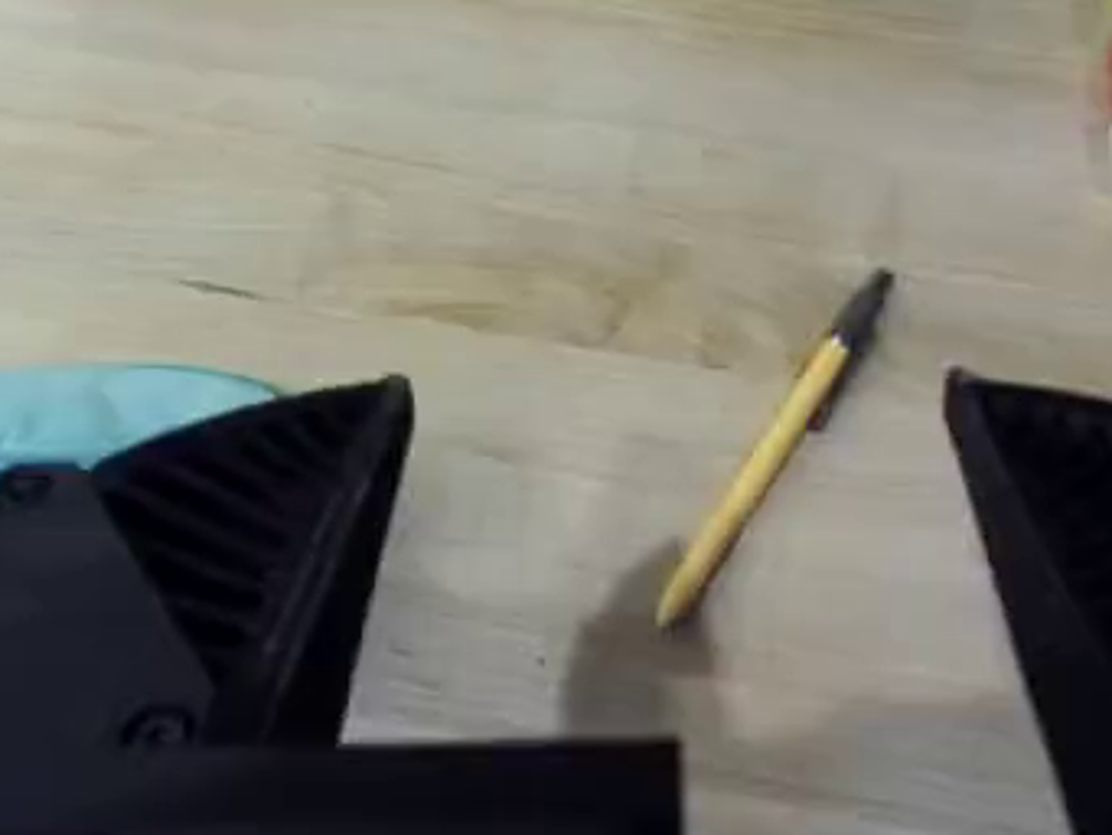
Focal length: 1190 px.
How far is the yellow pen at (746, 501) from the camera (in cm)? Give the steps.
Real size ≈ 14.5 cm
Edges: (667, 625), (891, 276)
Size in pixels = √((891 − 667)² + (625 − 276)²) = 415 px
Depth = focal length × real size ÷ size in pixels = 1190 × 14.5 ÷ 415 = 41.6 cm
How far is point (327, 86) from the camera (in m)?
0.480
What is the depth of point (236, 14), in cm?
49.6
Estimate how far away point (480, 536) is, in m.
0.411
